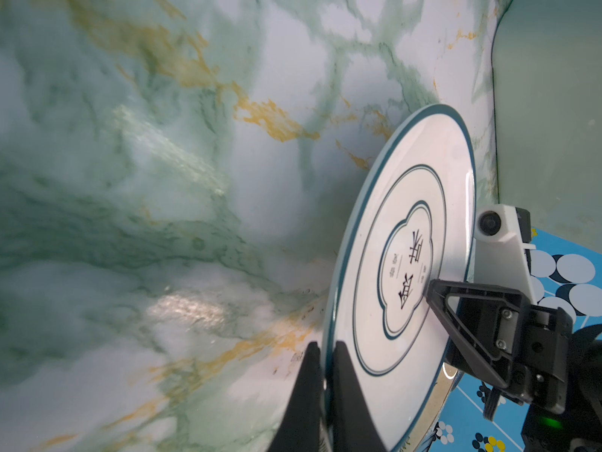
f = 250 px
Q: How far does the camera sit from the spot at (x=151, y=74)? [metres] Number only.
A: 0.070
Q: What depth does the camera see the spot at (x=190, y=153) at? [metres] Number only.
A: 0.082
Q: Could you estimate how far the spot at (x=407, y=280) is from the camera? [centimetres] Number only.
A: 15.2
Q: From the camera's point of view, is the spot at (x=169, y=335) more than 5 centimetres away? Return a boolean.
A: true
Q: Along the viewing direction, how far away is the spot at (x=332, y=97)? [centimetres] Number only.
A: 10.6
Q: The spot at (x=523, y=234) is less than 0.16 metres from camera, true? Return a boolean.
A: false
